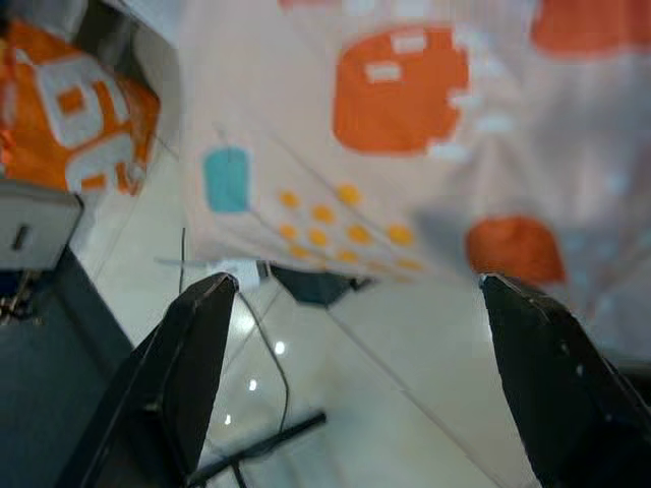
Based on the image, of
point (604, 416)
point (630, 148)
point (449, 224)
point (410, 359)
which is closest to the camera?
point (604, 416)

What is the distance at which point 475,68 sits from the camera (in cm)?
18.9

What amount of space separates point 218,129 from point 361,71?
0.130 metres

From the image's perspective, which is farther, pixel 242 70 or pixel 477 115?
pixel 242 70

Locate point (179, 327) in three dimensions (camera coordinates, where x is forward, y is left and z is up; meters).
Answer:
(0.078, 0.028, -0.016)

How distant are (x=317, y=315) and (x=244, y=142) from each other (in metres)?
0.644

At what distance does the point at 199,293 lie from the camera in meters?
0.092

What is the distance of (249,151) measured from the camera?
0.952 feet

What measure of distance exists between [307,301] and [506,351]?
0.806 metres

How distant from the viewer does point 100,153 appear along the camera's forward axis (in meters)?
1.044

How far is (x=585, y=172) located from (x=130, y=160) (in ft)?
3.782

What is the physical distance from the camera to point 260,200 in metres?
0.300

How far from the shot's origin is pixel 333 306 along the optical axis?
87.4 cm

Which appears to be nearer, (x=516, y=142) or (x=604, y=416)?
(x=604, y=416)

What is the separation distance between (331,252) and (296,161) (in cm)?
6.8

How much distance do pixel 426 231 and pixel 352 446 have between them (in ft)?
2.482

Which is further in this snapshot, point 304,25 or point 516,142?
point 304,25

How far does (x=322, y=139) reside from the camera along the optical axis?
0.800ft

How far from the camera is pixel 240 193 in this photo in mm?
310

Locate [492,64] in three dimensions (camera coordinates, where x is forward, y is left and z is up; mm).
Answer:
(185, -74, 79)

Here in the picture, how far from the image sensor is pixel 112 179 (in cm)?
110.2

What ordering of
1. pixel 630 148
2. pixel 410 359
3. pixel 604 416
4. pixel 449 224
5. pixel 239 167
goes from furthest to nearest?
pixel 410 359 → pixel 239 167 → pixel 449 224 → pixel 630 148 → pixel 604 416

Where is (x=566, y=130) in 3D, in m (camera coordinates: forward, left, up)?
(0.174, -0.100, 0.047)
